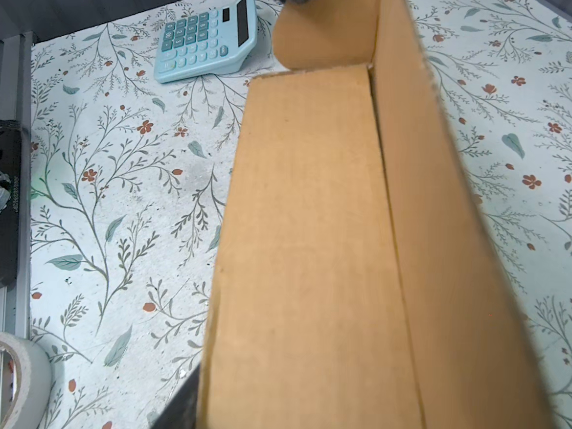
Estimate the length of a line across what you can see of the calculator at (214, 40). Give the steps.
Actual size ≈ 14.4 cm
Edges: (154, 67), (256, 23)
Apparent size = √((256 − 154)² + (67 − 23)²) = 111 px
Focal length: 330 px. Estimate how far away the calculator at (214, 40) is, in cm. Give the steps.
Depth = focal length × actual size ÷ apparent size = 330 × 14.4 ÷ 111 = 42.8 cm
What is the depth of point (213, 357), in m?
0.071
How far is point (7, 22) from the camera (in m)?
0.500
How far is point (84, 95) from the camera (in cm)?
42.8
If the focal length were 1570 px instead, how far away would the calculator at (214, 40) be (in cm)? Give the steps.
Depth = focal length × actual size ÷ apparent size = 1570 × 14.4 ÷ 111 = 203.7 cm
